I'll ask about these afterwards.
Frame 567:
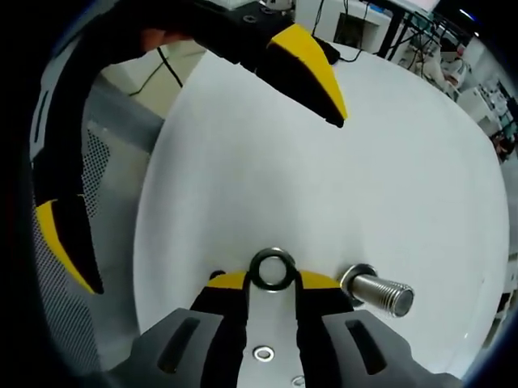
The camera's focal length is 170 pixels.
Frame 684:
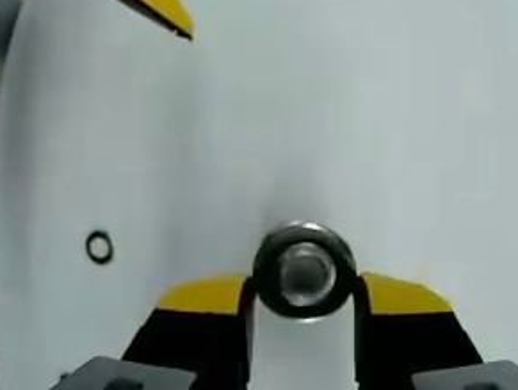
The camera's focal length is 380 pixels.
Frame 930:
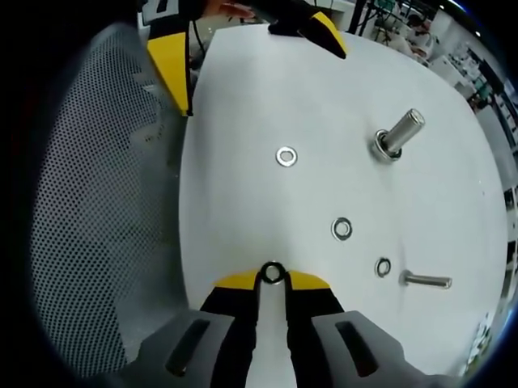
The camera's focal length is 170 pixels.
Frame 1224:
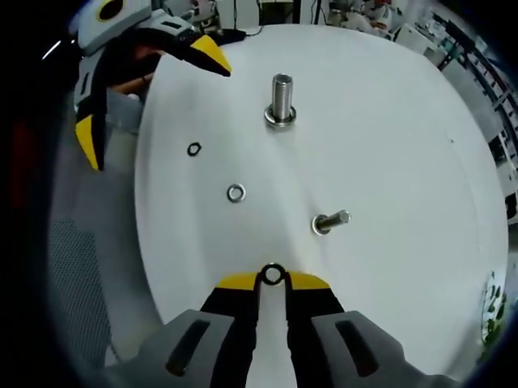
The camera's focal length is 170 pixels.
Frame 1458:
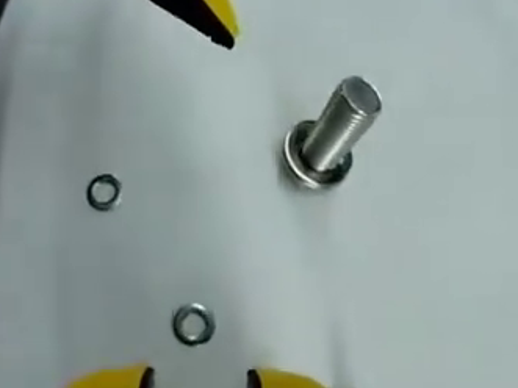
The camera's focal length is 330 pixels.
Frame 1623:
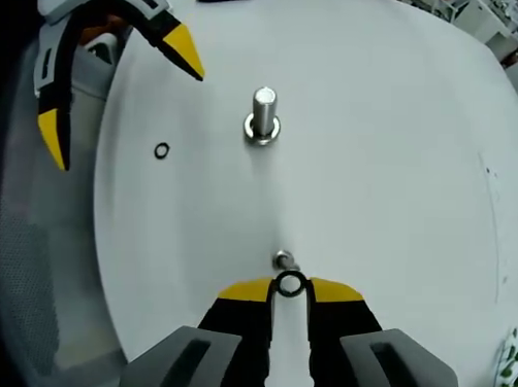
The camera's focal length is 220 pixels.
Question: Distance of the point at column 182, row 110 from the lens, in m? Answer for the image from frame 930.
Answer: 0.063

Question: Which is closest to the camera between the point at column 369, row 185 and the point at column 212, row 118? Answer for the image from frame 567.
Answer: point at column 369, row 185

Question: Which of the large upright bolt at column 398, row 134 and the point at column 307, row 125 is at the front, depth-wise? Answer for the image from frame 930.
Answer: large upright bolt at column 398, row 134

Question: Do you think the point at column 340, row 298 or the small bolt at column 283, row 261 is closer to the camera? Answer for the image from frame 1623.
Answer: point at column 340, row 298

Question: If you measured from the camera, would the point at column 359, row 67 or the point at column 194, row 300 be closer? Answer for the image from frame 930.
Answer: point at column 194, row 300

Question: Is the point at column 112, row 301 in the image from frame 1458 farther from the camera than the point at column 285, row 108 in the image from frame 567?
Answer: nope

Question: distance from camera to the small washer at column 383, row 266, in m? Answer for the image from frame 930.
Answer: 0.120

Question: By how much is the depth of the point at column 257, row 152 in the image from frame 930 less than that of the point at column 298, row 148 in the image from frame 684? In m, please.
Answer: 0.048

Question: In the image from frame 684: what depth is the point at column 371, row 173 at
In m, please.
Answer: 0.195

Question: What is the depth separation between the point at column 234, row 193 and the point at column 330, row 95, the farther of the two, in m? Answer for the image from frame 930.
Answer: 0.031

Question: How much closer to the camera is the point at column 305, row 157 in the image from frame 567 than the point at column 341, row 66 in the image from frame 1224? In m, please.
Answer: 0.082

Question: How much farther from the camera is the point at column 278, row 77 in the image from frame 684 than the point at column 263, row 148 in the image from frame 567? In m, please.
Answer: 0.051

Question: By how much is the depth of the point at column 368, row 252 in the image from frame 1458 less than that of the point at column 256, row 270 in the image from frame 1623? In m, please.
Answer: 0.026

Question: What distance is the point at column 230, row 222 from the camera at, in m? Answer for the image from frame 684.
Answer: 0.198

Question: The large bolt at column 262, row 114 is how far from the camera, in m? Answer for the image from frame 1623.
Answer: 0.168

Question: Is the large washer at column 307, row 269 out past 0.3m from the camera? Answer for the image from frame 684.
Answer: nope

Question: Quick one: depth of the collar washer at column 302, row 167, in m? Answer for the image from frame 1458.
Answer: 0.160

